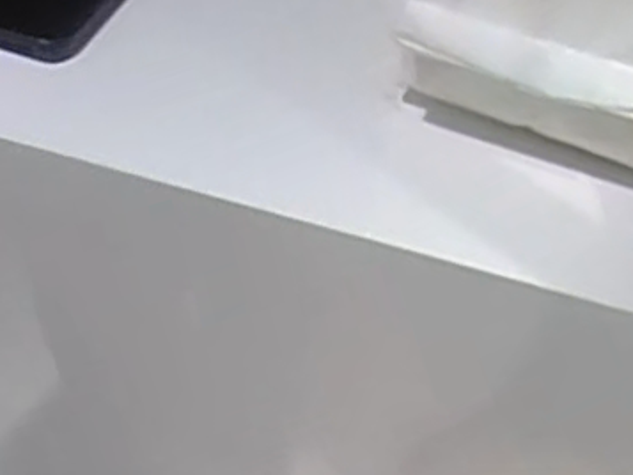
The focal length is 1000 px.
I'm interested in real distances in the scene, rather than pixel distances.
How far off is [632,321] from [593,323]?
1.1 cm

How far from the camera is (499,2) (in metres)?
0.302

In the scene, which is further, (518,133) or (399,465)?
(399,465)

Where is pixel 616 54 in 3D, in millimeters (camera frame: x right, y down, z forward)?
(87, -53, 294)

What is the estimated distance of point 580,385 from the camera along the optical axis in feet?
1.111

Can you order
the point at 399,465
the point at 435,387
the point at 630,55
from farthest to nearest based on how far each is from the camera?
the point at 399,465 → the point at 435,387 → the point at 630,55

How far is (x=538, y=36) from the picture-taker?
0.303 m

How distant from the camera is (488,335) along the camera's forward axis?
0.326m

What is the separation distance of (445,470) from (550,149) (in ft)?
0.482

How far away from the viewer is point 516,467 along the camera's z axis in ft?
1.298

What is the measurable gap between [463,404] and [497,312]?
60mm

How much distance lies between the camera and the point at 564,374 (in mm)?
334

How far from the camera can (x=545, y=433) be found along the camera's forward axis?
369 millimetres

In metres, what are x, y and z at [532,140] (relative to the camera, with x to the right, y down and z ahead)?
(0.072, -0.032, 0.338)

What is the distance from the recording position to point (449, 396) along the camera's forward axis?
360 millimetres

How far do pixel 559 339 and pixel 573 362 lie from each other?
0.045 feet

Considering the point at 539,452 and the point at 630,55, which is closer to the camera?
the point at 630,55

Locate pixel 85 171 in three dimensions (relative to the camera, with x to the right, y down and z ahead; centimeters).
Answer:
(-7.7, -2.2, 33.3)

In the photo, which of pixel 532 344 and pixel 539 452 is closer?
pixel 532 344

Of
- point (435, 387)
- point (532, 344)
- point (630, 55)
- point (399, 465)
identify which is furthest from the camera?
point (399, 465)

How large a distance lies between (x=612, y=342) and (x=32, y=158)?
200mm

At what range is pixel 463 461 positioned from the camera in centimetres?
40.1

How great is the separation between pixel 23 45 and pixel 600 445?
0.254 m
